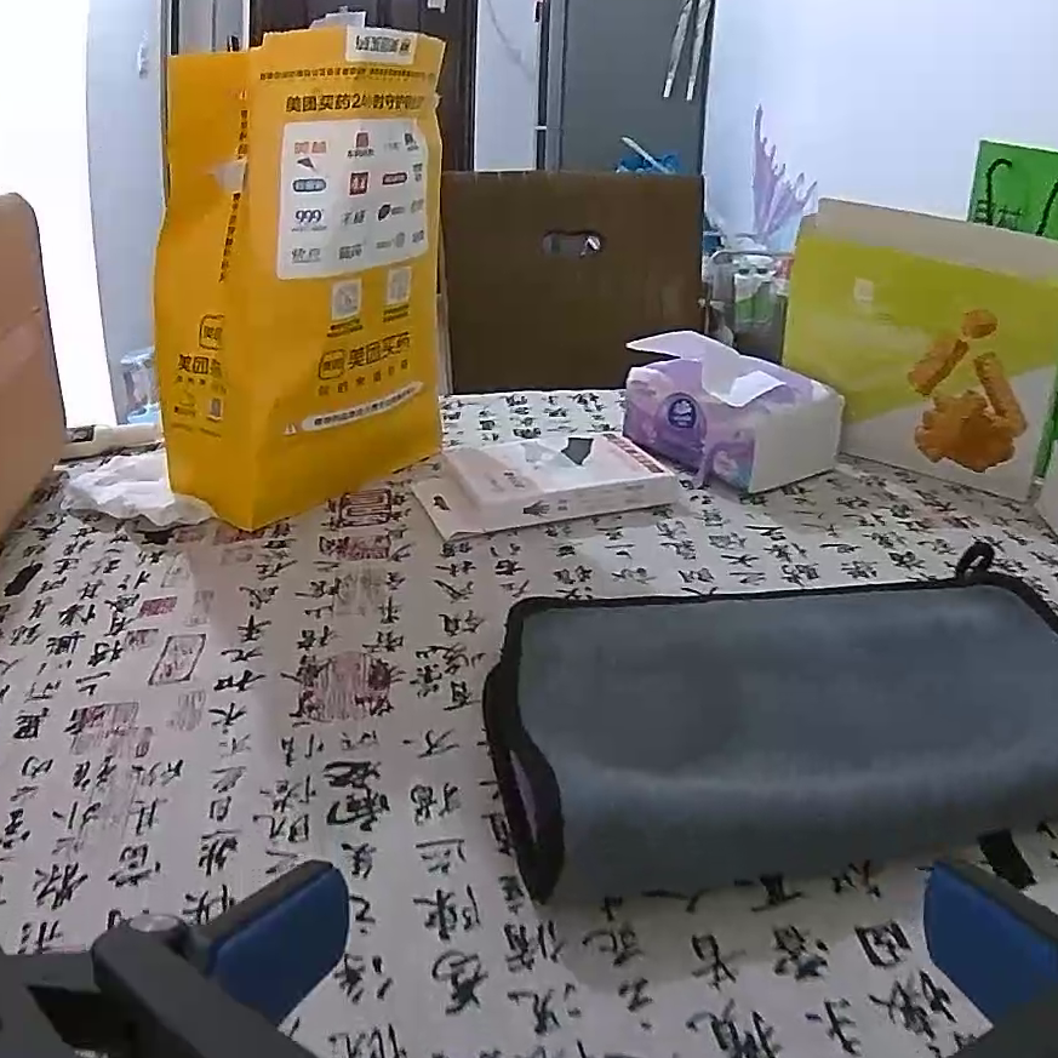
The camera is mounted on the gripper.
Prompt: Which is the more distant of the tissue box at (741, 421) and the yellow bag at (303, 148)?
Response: The tissue box

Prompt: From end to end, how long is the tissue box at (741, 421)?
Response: 0.164 m

